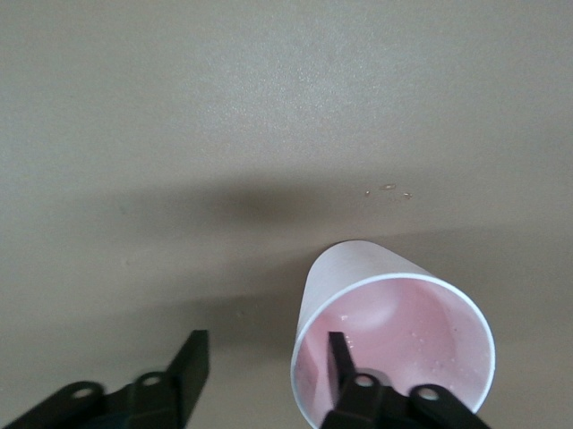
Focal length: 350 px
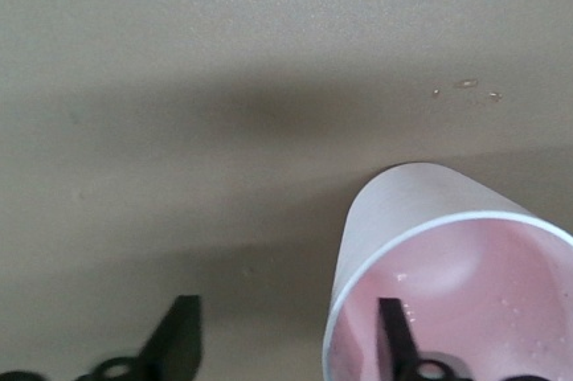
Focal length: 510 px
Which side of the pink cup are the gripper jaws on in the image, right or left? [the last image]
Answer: left
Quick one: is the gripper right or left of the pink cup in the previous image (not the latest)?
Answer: left
